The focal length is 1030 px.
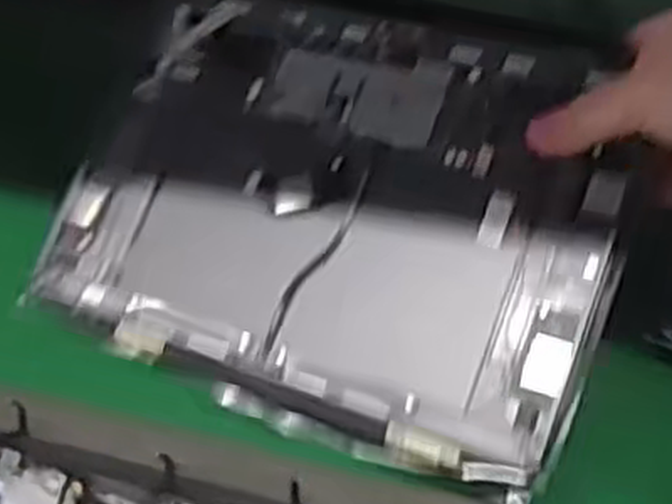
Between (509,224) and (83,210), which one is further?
(83,210)

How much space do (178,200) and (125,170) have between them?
1.29 inches

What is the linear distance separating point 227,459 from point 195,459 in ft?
0.043

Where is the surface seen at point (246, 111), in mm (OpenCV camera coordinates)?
(-41, -65, 476)

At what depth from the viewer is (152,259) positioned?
478mm

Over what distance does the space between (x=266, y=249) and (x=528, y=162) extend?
120 mm

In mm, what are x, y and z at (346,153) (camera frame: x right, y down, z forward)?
(5, -43, 455)

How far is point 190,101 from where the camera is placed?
488 mm

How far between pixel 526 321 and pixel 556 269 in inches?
0.97

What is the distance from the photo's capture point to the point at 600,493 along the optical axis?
44.8 centimetres

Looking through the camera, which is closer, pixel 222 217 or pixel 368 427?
pixel 368 427

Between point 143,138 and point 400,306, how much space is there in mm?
156

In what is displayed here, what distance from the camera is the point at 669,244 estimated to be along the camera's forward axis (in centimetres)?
47.6

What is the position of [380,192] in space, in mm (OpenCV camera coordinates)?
(19, -26, 446)

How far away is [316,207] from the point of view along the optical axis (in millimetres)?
455

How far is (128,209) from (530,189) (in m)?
0.188

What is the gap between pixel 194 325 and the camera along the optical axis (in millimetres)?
456

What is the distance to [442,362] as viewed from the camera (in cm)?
41.3

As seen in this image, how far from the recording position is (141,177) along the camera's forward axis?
48.6 centimetres

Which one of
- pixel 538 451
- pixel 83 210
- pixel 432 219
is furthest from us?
pixel 83 210

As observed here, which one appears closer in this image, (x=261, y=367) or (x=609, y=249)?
(x=609, y=249)

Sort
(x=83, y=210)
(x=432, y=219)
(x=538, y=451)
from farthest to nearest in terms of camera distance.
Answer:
(x=83, y=210) > (x=432, y=219) > (x=538, y=451)

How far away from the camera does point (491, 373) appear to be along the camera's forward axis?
40.5cm
